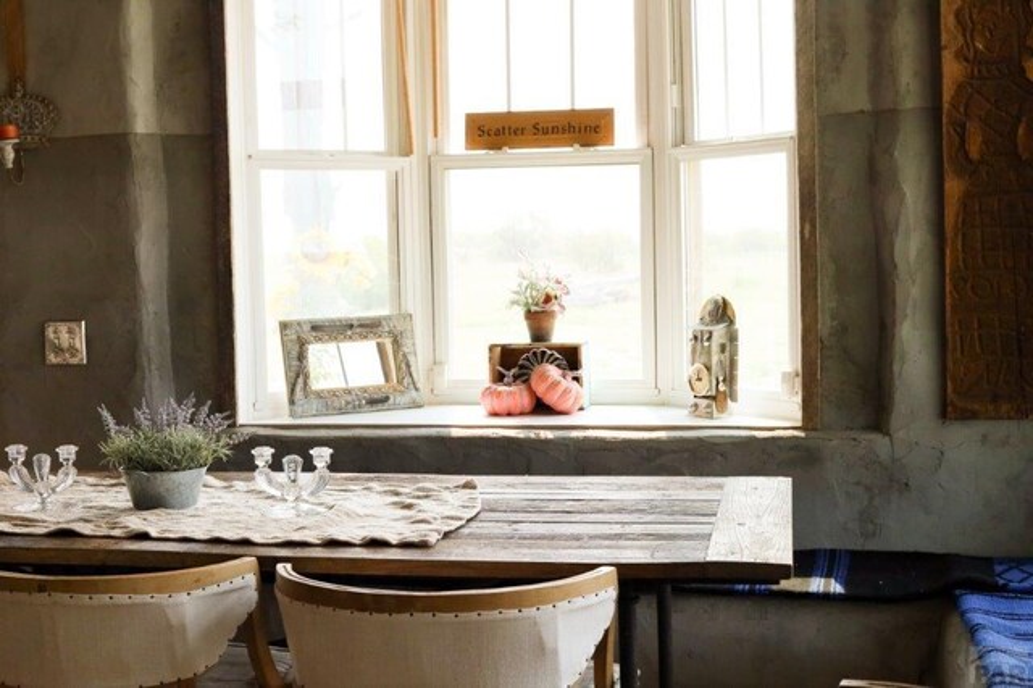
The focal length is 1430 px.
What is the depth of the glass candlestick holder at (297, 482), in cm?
337.5
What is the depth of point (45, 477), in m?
3.47
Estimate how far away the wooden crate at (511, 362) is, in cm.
508.6
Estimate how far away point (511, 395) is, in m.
4.98
